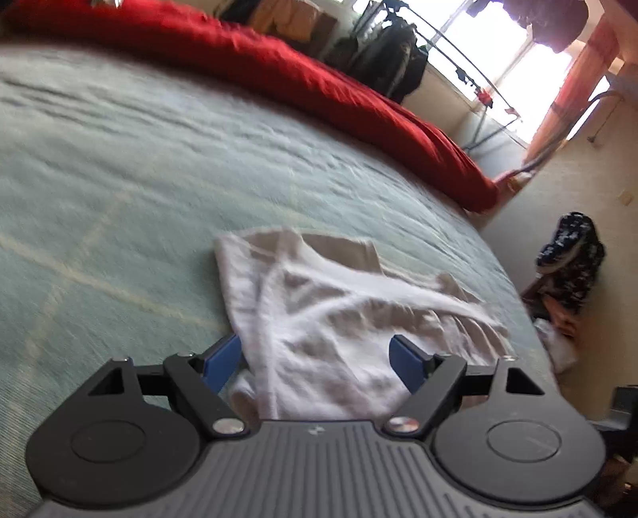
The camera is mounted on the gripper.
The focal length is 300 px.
**Question:** Depth to the point at (x=322, y=357), please. A rough figure will do. Tell me briefly.
**Answer:** 19cm, roughly.

**Question:** what is distance of the point at (x=524, y=377) to the camera
A rough figure will do. Tell me briefly.
**Answer:** Close to 7cm.

**Question:** Depth to the point at (x=262, y=316), please. A rough figure will do. Tell me briefly.
**Answer:** About 19cm from the camera.

**Question:** What distance is the point at (x=541, y=131) from the camera at? A rough figure will do. Tell me briefly.
**Answer:** Roughly 150cm.

**Question:** Depth to the point at (x=373, y=307), please. A rough figure will do. Tell me briefly.
**Answer:** I'd say 25cm.

**Question:** What's the depth of the point at (x=190, y=276) in this frame? A rough figure will do. Tell me briefly.
**Answer:** Estimated at 19cm.

**Question:** Checking: how far is the point at (x=439, y=273) from my camera right now? A rough figure will do. Tell me briefly.
**Answer:** It's 41cm away.

